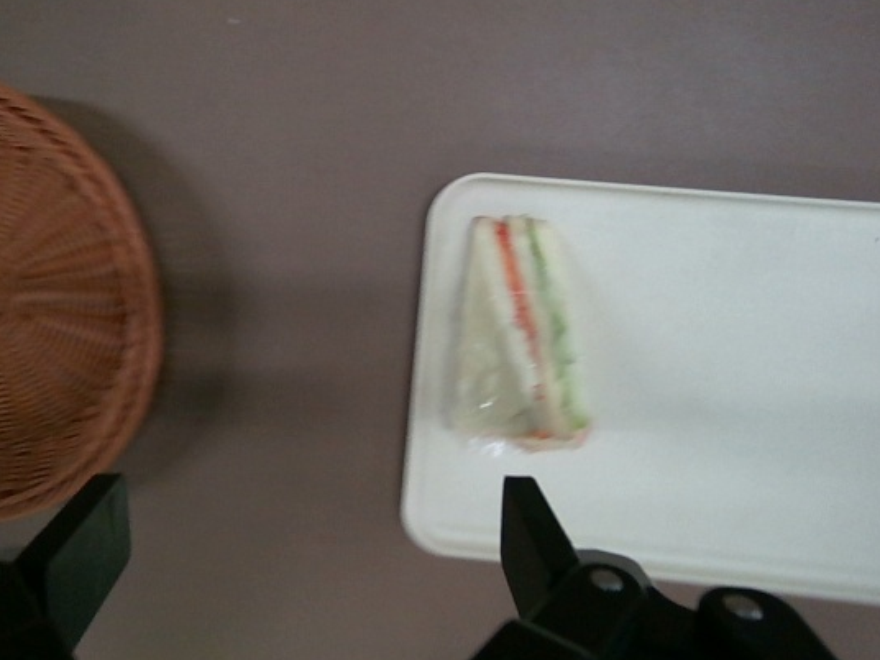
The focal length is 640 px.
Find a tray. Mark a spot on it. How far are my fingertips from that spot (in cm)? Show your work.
Where the fingertips would meet: pixel (319, 483), depth ~ 16.3 cm
Tray: pixel (729, 312), depth ~ 40.9 cm
Forward = object depth - fingertip depth = 40.9 - 16.3 = 24.6 cm
Right of the fingertips ~ 24.6 cm
Down from the fingertips ~ -3.1 cm
Straight-line distance = sqrt(forward**2 + right**2 + down**2) = sqrt(24.6**2 + 24.6**2 + (-3.1)**2) = 34.9 cm
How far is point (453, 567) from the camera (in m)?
0.459
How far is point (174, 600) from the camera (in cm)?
48.4
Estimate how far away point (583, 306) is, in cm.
41.7
